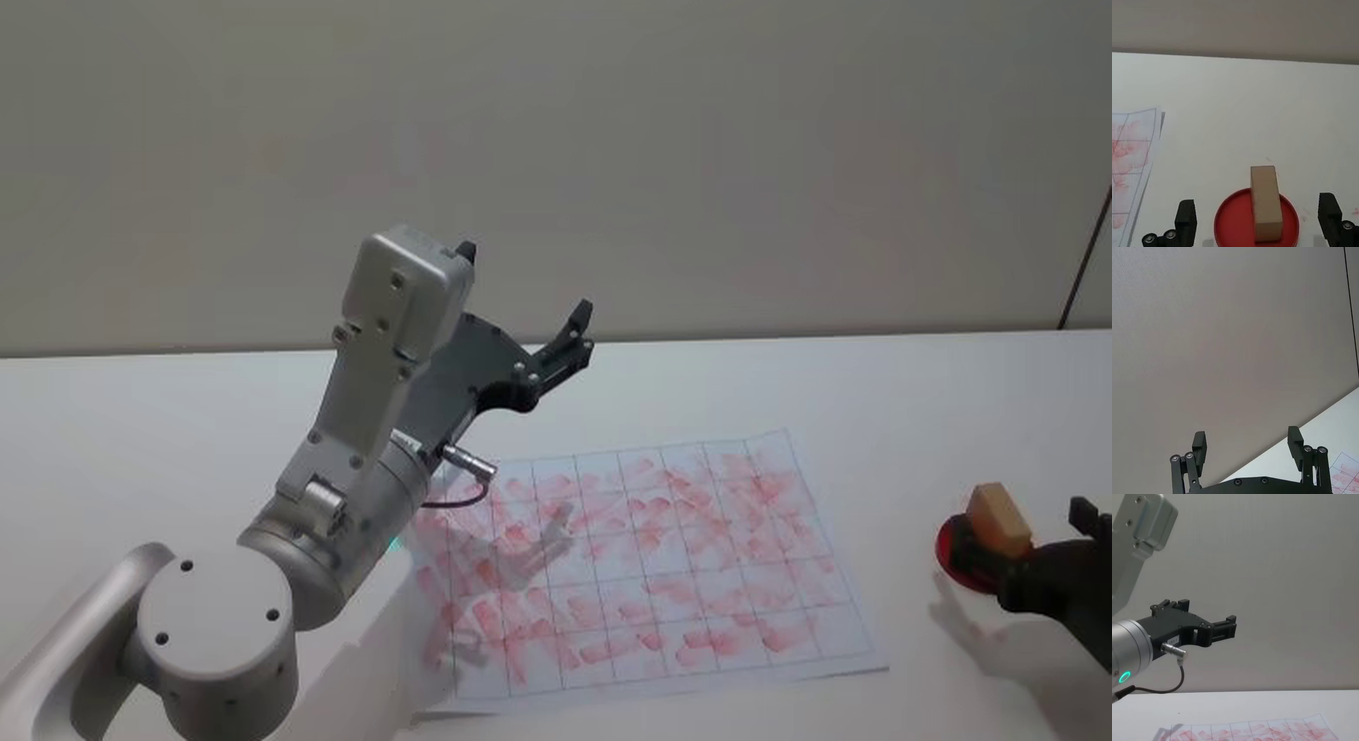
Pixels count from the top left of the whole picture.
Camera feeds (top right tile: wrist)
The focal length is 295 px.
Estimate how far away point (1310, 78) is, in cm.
36.0
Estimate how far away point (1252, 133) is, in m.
0.31
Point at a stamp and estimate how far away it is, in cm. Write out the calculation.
Location: (1266, 205)
Edge pixels: (1263, 166), (1270, 242)
Apparent span = √((1270 - 1263)² + (242 - 166)²) = 76 px
True span ≈ 5.6 cm
Depth = focal length · true span / apparent span = 295 · 5.6 / 76 = 21.7 cm
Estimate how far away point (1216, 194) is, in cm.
26.0
